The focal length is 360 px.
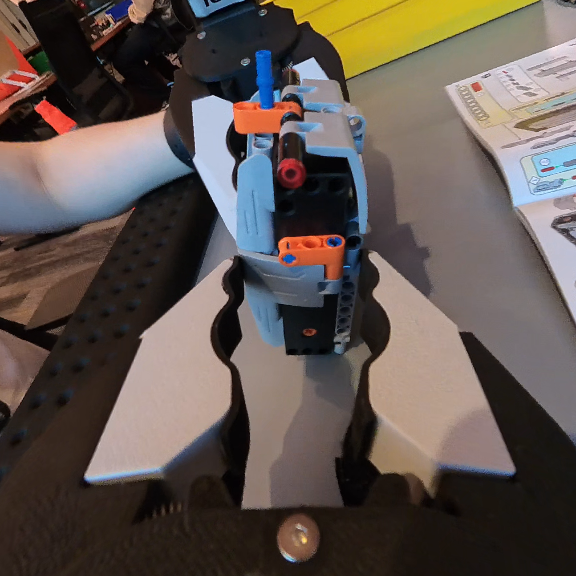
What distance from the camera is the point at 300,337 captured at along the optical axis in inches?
6.82

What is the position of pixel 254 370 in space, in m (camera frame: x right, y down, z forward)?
(-0.018, 0.046, 0.204)

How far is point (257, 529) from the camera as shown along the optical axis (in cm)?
5.1

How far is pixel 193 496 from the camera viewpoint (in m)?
0.059

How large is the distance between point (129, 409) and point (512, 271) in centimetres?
18.0

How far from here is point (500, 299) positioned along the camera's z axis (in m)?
0.169

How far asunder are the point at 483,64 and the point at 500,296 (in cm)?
26.1

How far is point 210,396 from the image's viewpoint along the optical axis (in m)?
0.077

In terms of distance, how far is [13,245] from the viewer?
2.667 meters

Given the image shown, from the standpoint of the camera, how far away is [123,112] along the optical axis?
2371 millimetres

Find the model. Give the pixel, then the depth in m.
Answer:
(303,212), 0.120 m

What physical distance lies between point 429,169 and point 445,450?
23.3 cm

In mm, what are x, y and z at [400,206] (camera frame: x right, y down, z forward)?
(78, -56, 241)

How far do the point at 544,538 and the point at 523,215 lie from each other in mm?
175

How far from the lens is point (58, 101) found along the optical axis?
240.5 cm
